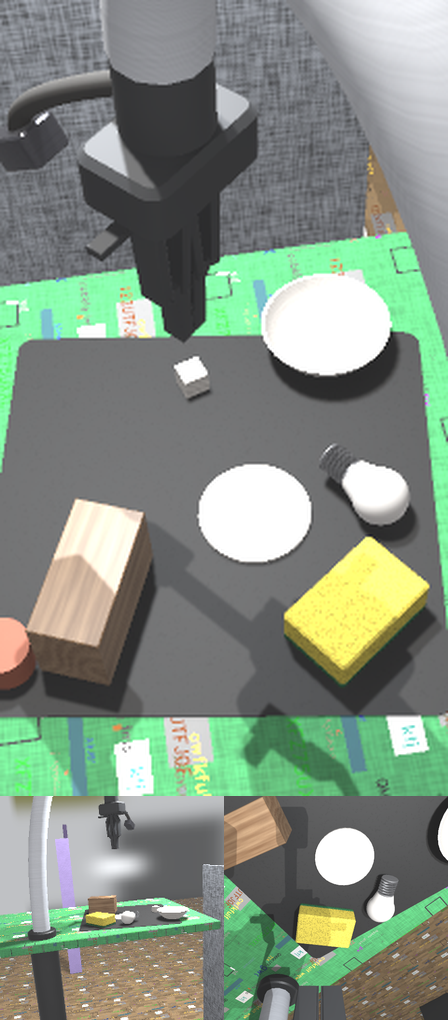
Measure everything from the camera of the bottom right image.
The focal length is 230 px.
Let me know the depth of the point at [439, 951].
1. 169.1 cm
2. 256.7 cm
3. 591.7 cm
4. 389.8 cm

1. 169.1 cm

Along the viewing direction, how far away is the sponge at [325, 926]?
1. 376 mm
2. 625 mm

1. 376 mm

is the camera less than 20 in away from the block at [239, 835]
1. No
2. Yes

2. Yes

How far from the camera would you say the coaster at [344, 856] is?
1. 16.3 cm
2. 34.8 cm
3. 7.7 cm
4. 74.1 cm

2. 34.8 cm

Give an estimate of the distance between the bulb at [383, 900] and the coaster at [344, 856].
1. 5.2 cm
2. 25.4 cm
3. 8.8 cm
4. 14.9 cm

3. 8.8 cm

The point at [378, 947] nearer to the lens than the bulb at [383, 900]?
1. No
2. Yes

1. No

